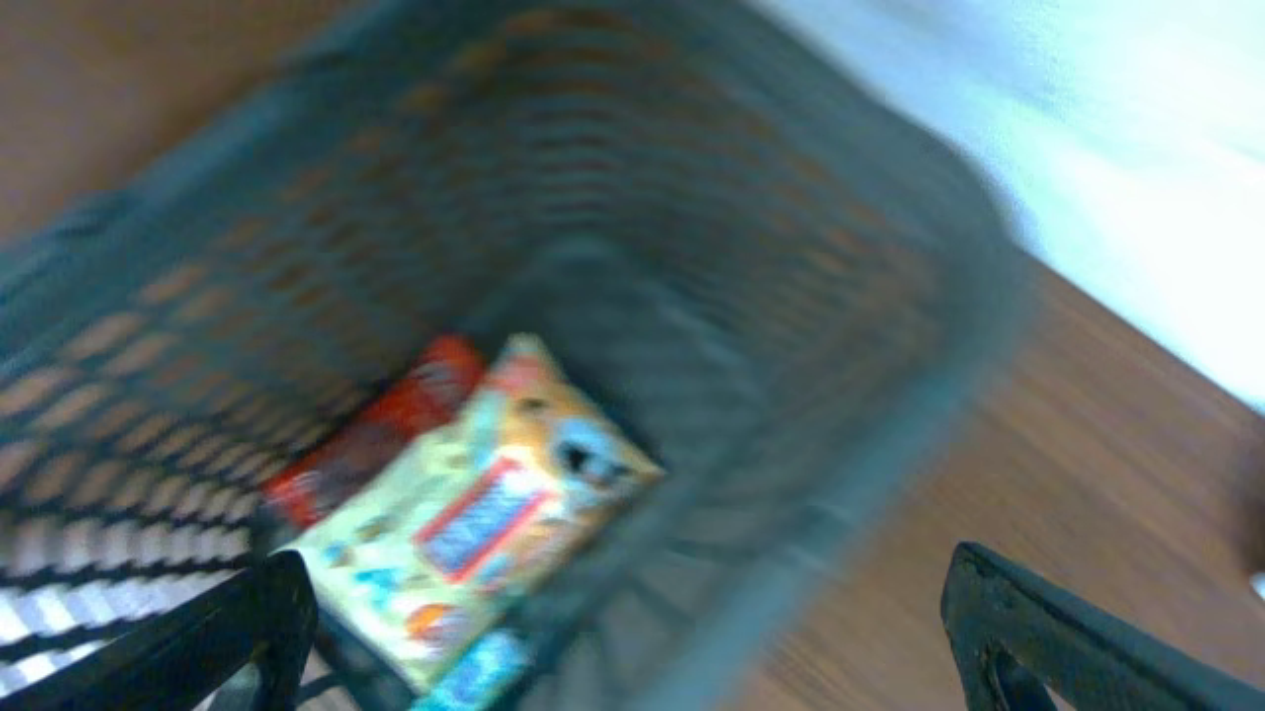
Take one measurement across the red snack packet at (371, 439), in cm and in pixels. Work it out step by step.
True span ≈ 17.2 cm
Edge pixels: (283, 515), (476, 352)
Span in the image = √((476 - 283)² + (515 - 352)²) = 253 px
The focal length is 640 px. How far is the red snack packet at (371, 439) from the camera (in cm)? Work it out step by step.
Distance from the camera = focal length · true span / span in the image = 640 · 17.2 / 253 = 43.5 cm
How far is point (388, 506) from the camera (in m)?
0.409
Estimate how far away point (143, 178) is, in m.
0.265
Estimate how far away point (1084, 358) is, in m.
0.543
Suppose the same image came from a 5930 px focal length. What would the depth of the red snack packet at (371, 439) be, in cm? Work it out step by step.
Distance from the camera = focal length · true span / span in the image = 5930 · 17.2 / 253 = 403.1 cm
